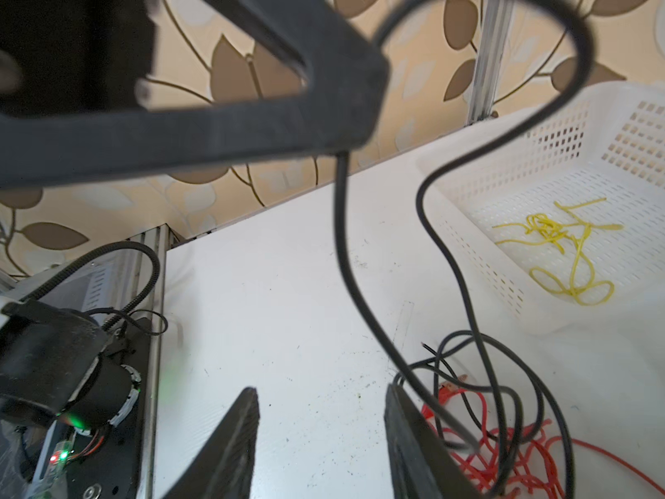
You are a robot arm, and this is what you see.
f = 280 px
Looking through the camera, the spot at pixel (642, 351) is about 0.28m away.
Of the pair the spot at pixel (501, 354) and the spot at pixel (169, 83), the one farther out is the spot at pixel (169, 83).
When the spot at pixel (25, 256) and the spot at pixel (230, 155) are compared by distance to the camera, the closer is the spot at pixel (230, 155).
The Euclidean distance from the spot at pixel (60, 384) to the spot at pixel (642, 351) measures 0.53m.
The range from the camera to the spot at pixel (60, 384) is 0.23m.
